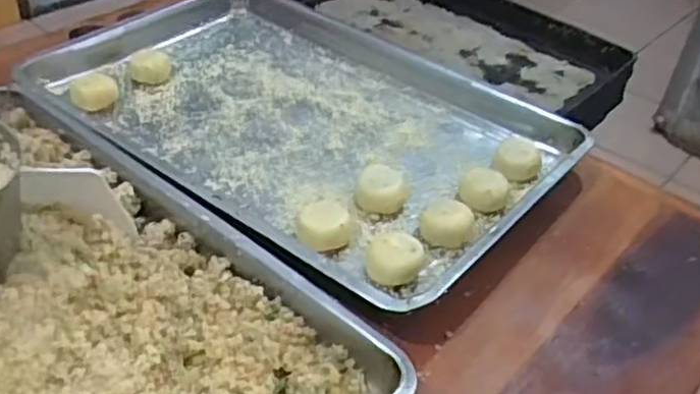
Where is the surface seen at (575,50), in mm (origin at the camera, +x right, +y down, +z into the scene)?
(413, -269, 1291)

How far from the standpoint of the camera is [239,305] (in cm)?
56.9

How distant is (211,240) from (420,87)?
1.359ft

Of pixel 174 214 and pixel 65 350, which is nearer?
pixel 65 350

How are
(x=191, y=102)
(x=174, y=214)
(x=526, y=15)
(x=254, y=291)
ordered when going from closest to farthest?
(x=254, y=291)
(x=174, y=214)
(x=191, y=102)
(x=526, y=15)

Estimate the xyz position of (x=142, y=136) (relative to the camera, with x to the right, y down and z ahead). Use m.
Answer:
(-0.240, -0.069, 0.813)

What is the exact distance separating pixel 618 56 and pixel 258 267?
0.88m

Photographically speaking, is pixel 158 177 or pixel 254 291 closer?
pixel 254 291

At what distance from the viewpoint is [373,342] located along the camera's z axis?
1.797 feet

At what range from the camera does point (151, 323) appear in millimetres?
505

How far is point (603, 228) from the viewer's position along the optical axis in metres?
0.76

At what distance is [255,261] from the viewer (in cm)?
60.6

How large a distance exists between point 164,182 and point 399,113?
33.7 centimetres

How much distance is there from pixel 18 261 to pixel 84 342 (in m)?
0.09

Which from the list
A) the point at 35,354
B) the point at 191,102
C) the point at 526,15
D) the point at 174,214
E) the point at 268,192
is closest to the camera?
the point at 35,354

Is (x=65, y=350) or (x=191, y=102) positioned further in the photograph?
(x=191, y=102)

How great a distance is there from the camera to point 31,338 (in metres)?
0.46

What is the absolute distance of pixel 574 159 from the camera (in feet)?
2.50

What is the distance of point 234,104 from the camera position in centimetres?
87.9

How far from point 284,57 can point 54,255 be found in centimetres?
52.3

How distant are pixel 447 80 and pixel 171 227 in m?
0.45

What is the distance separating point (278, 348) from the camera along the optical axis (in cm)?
53.8

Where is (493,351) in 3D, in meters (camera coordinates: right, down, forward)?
(0.125, 0.135, 0.614)
